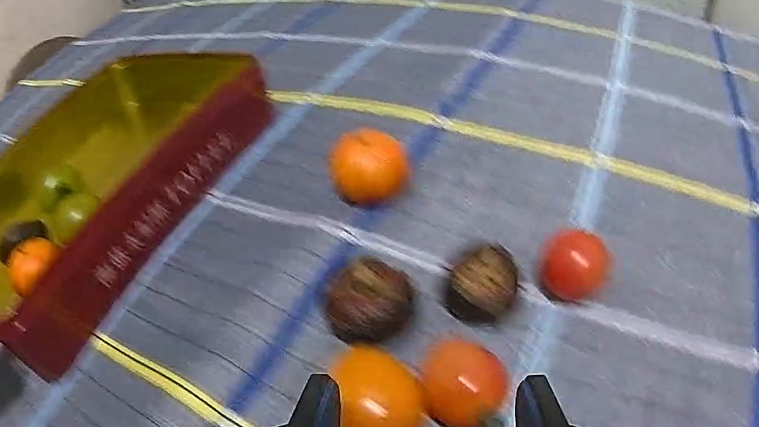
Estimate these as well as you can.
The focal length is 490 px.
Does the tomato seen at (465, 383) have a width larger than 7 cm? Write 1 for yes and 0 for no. 0
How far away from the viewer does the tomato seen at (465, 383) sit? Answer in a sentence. Looking through the camera, the tomato seen at (465, 383) is about 160 mm away.
